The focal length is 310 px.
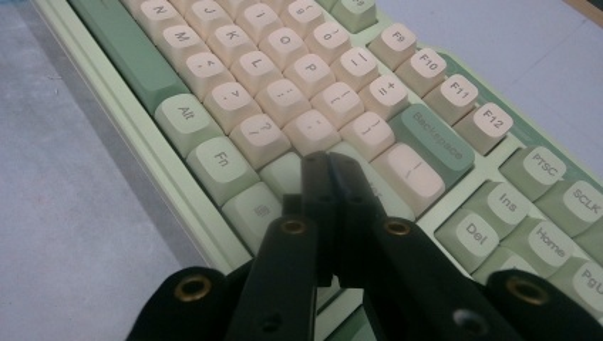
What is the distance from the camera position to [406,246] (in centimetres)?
6.6

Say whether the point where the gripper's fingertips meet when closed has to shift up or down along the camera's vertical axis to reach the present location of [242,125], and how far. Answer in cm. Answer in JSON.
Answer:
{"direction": "up", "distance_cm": 2.3}

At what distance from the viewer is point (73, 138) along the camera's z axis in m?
0.131

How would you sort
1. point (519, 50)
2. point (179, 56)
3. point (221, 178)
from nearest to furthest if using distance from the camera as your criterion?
point (221, 178), point (179, 56), point (519, 50)

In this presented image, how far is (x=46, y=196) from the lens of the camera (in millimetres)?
118

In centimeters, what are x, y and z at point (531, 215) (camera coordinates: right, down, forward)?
(9.1, 1.8, 12.2)

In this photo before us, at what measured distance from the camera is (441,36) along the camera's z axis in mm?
221

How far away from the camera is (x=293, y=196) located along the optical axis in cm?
8.7

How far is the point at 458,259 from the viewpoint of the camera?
0.364 feet

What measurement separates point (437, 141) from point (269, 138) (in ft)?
0.221

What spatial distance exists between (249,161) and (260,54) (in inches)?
2.01

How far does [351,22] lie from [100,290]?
0.514 ft

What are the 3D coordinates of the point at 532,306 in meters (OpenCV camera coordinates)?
(0.041, 0.024, 0.054)

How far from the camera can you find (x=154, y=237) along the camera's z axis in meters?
0.119

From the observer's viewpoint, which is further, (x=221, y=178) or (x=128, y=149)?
(x=128, y=149)

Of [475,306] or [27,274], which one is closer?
[475,306]

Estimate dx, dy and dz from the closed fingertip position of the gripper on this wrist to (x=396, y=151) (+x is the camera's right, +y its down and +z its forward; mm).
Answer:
(28, -14, 8)

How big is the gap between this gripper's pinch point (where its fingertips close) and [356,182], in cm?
2.8

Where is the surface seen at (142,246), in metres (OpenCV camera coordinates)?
(-0.060, 0.029, 0.116)

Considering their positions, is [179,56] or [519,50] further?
[519,50]

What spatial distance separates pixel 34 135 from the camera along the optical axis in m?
0.128

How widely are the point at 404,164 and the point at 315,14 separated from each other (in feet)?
0.274

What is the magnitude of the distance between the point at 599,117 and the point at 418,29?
139 mm

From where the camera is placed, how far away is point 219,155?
109 millimetres

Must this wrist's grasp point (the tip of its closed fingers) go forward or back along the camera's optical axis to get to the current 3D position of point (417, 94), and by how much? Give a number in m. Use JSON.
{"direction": "forward", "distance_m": 0.030}

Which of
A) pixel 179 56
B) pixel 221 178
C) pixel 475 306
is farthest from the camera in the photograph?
pixel 179 56
